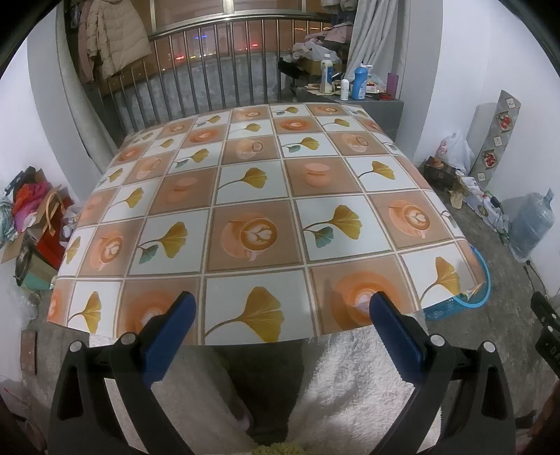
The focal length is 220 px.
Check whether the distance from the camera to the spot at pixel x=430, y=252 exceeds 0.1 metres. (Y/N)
Y

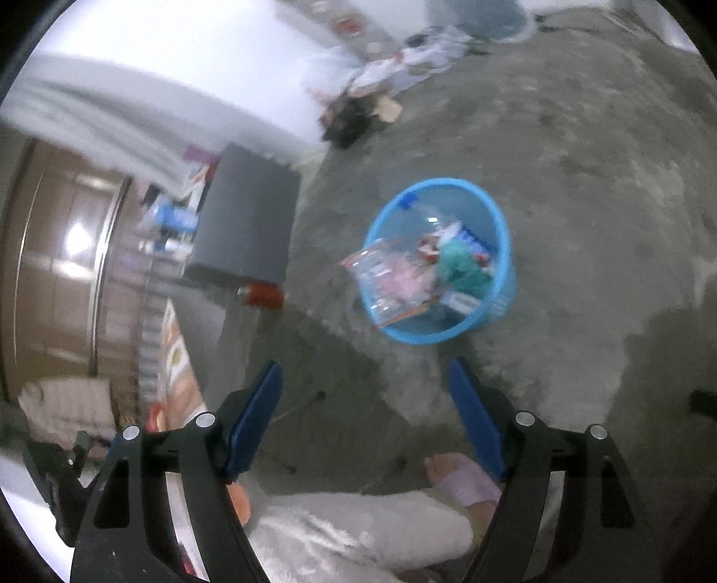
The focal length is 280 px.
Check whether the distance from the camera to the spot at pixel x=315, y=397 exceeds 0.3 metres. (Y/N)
Y

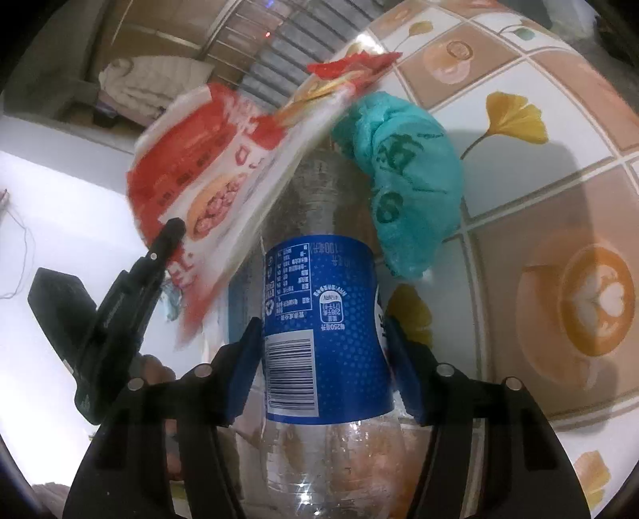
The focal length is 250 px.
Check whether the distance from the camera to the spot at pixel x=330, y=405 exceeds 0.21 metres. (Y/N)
N

